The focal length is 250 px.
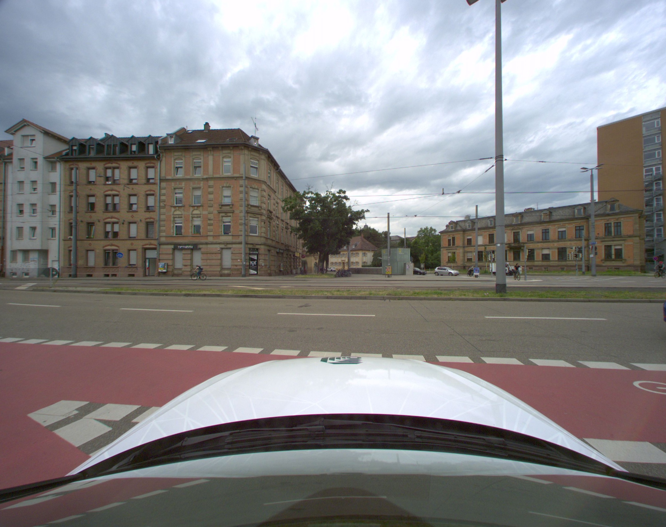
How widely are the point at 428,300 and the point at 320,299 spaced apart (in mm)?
4317

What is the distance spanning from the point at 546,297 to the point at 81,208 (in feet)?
148

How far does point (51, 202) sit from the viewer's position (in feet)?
101

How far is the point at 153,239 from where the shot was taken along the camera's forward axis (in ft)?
97.5

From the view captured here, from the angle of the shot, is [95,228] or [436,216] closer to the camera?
[436,216]

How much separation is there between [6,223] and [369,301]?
1889 inches

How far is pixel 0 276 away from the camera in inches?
1211

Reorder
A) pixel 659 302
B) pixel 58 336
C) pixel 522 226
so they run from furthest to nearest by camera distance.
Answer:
pixel 522 226
pixel 58 336
pixel 659 302

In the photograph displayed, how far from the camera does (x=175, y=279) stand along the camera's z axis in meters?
27.0

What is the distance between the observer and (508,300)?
31.6 ft

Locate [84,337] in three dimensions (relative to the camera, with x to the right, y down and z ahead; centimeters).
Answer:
(-549, 162, 541)

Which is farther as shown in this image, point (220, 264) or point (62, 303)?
point (220, 264)

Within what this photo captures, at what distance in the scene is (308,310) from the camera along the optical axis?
809 centimetres

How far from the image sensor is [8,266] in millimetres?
30876

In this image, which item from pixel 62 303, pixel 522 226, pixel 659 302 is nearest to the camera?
pixel 659 302

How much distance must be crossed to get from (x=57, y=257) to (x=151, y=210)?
12914 mm

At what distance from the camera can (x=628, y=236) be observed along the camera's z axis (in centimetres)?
4417

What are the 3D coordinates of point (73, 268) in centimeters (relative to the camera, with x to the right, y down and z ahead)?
(-3103, 70, 2932)

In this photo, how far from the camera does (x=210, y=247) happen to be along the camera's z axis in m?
29.2

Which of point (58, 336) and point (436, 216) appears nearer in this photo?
point (58, 336)

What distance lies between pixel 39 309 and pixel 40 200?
33894mm

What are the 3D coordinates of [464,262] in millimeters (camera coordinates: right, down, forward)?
(33507, 208, 65761)

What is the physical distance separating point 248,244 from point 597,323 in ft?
94.8
